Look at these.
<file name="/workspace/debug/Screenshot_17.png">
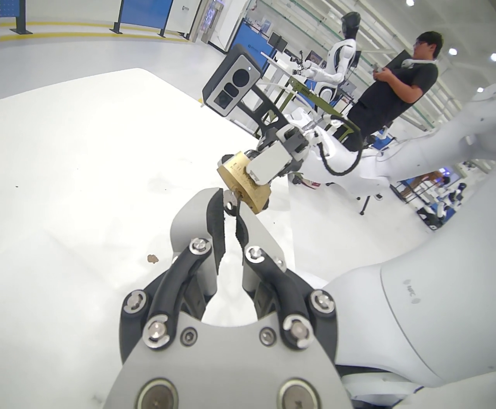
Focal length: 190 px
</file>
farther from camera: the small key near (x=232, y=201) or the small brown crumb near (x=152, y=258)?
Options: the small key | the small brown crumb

the small brown crumb

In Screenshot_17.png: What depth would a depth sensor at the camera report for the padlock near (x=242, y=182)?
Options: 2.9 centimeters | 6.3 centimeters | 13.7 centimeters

13.7 centimeters

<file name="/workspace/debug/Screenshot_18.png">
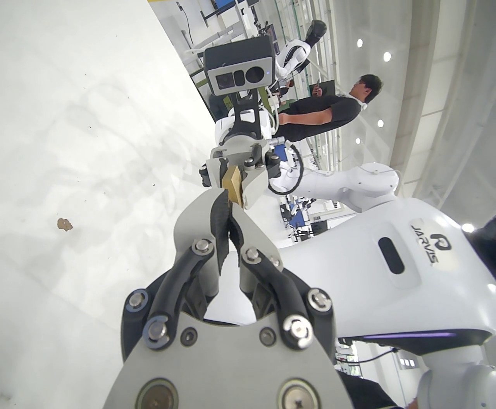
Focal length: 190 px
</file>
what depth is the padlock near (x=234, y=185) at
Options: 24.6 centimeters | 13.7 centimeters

13.7 centimeters

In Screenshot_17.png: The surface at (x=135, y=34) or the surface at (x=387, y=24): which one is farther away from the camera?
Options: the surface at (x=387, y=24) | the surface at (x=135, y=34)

the surface at (x=387, y=24)

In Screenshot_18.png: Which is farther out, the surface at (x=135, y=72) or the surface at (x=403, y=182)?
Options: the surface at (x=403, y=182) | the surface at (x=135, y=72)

the surface at (x=403, y=182)

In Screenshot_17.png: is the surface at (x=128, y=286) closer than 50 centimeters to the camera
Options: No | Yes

Yes

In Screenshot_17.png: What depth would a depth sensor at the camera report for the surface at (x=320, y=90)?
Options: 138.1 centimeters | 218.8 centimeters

218.8 centimeters

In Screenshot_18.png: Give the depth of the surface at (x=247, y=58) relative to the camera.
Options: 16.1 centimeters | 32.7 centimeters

16.1 centimeters

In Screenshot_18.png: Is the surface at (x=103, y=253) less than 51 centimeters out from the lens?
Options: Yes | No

Yes

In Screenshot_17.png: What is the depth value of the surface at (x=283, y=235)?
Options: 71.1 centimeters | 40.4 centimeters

40.4 centimeters

